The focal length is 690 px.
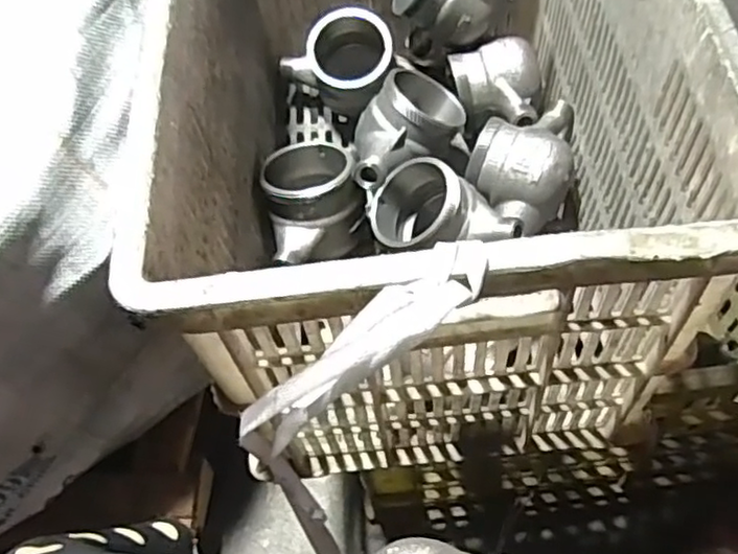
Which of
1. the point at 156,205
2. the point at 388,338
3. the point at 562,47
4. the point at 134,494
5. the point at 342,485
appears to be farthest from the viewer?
the point at 342,485

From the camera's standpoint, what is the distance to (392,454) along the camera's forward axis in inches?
20.27

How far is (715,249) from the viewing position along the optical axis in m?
0.300

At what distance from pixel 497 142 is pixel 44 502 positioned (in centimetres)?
52.7

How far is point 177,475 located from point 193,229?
45.5cm

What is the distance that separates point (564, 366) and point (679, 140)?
0.154 meters

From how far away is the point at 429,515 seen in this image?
791 millimetres

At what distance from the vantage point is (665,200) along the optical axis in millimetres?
439

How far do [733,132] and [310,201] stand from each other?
32.0 centimetres

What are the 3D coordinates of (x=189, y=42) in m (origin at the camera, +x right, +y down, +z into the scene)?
(-0.108, -0.141, 0.443)

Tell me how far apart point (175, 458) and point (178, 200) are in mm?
480

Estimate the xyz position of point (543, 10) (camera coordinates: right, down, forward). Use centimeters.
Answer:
(17.8, -26.4, 70.4)

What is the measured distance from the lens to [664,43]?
43.1cm

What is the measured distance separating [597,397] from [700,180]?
6.52 inches

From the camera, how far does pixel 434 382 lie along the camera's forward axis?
422mm

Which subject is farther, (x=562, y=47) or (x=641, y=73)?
(x=562, y=47)

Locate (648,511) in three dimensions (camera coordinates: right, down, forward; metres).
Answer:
(0.340, 0.286, 0.789)

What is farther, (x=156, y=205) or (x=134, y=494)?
(x=134, y=494)

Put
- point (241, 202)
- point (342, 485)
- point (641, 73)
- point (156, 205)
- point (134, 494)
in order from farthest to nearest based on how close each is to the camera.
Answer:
1. point (342, 485)
2. point (134, 494)
3. point (241, 202)
4. point (641, 73)
5. point (156, 205)

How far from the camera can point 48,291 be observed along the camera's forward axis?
1.673 ft

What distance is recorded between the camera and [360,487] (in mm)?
821

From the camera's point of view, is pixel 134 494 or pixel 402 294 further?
pixel 134 494

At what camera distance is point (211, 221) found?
44.1cm
